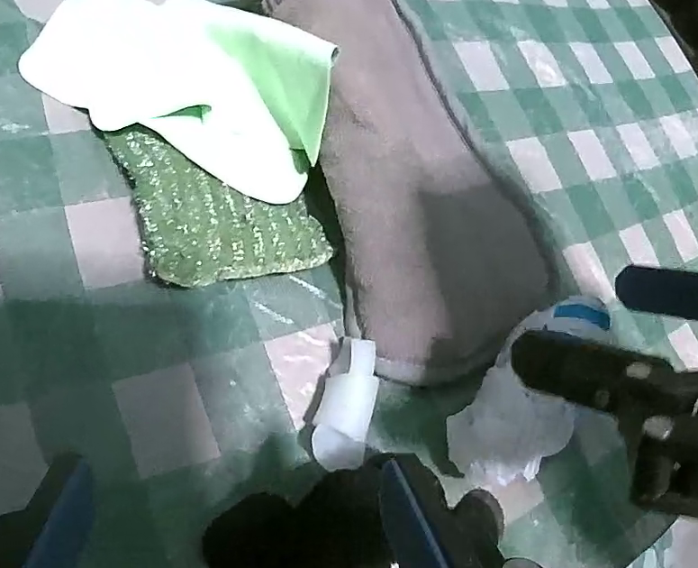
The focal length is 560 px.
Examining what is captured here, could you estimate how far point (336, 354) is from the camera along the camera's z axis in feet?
0.697

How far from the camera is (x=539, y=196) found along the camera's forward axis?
29.4 centimetres

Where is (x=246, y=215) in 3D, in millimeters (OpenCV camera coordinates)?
(-38, -26, 202)

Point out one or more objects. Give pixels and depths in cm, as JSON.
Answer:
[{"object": "green glittery cloth", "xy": [228, 224], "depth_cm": 19.9}, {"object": "small white sock", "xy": [345, 404], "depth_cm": 19.2}, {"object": "light green cloth", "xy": [192, 89], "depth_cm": 20.1}, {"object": "black sock ball", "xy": [300, 548], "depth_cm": 15.1}]

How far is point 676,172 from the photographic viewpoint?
1.169 ft

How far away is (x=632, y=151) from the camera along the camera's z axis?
345 millimetres

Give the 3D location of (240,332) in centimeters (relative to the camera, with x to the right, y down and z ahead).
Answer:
(-4.0, 1.8, 19.9)

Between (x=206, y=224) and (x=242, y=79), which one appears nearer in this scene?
(x=206, y=224)

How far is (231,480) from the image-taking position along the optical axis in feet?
0.578

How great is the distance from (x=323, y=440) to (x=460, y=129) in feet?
0.501

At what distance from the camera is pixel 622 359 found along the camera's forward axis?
13.3 centimetres

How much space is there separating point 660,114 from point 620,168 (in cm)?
9.3

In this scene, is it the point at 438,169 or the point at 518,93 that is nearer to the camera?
the point at 438,169

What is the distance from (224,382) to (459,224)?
0.115 m

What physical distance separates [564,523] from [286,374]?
13.5cm

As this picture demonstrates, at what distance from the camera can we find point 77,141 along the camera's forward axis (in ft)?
0.634

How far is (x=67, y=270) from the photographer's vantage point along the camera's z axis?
174 mm

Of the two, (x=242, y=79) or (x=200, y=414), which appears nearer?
(x=200, y=414)
